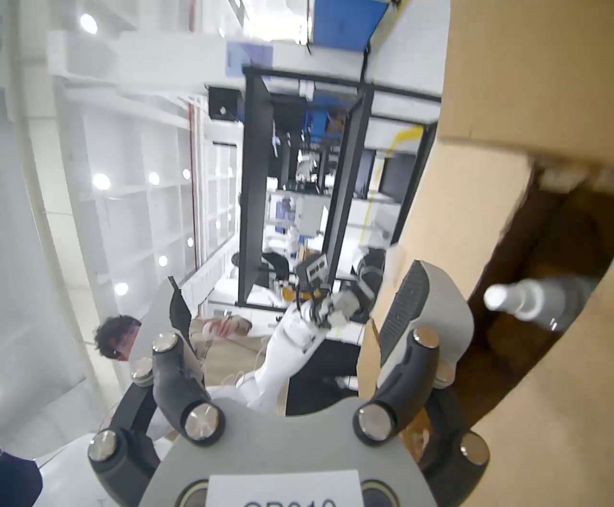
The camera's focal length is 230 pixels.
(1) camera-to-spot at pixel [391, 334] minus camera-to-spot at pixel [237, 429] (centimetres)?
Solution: 2.8 centimeters
